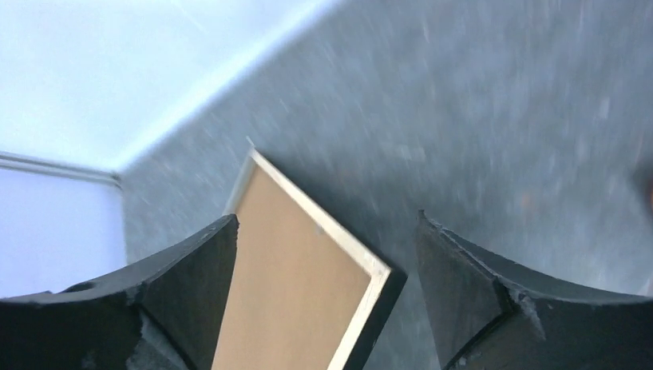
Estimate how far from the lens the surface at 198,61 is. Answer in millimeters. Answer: Close to 690 mm.
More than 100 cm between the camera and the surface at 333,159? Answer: no
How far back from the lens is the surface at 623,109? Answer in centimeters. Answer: Approximately 36.1 cm.
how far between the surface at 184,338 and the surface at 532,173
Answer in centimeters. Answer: It's about 41.5 cm.
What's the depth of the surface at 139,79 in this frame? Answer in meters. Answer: The camera is 0.692 m from the surface at 139,79.
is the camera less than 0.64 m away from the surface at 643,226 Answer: yes
